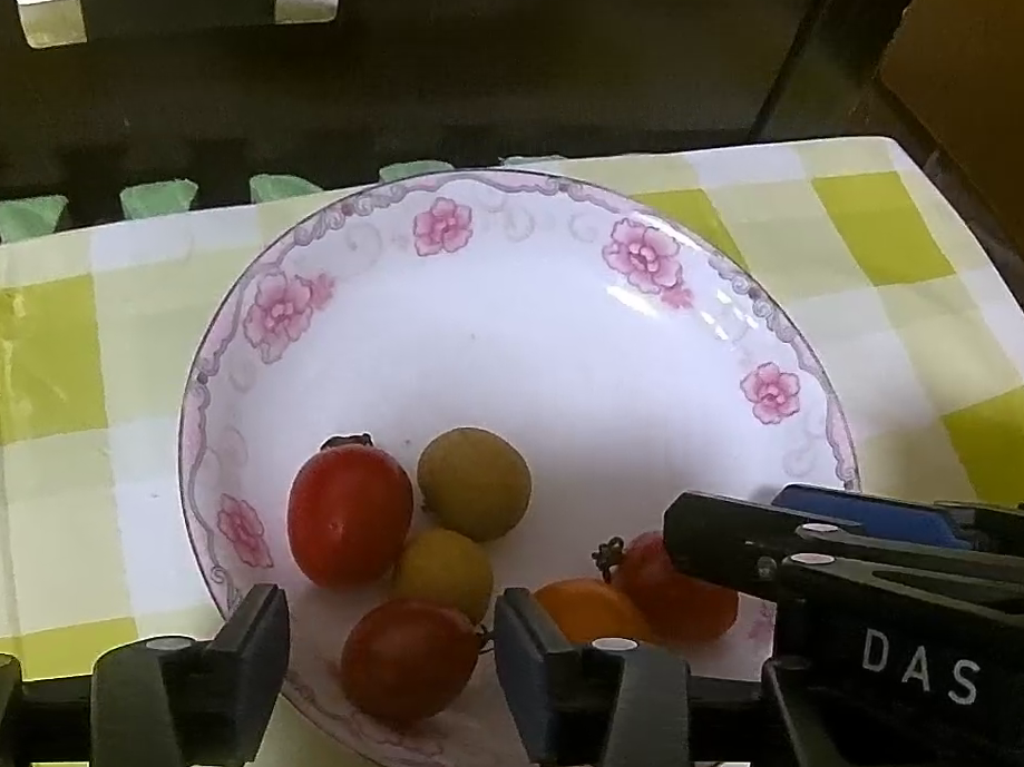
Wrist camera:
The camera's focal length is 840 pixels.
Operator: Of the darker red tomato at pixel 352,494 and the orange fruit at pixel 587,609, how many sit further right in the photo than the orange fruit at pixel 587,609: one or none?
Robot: none
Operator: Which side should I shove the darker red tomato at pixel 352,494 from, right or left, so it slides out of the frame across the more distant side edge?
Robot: left
